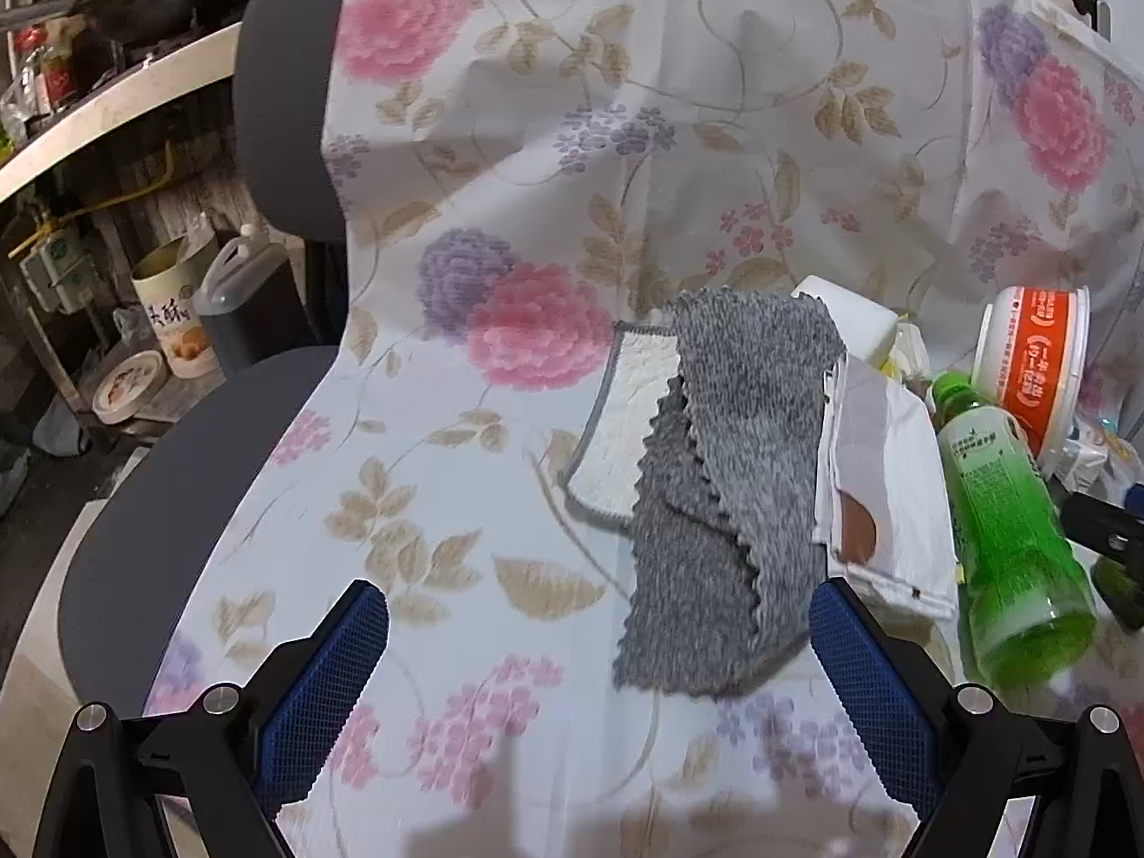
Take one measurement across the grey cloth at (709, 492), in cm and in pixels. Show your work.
Actual size: about 8.0 cm
Edge pixels: (634, 484), (814, 504)
Size in pixels = sqrt((814 - 634)^2 + (504 - 484)^2) = 181 px
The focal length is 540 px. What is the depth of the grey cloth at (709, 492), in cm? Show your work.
Depth = focal length * actual size / size in pixels = 540 * 8.0 / 181 = 23.9 cm
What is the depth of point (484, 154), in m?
0.31
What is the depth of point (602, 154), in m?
0.29
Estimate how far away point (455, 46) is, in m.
0.27
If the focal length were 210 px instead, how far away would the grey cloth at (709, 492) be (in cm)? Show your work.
Depth = focal length * actual size / size in pixels = 210 * 8.0 / 181 = 9.3 cm
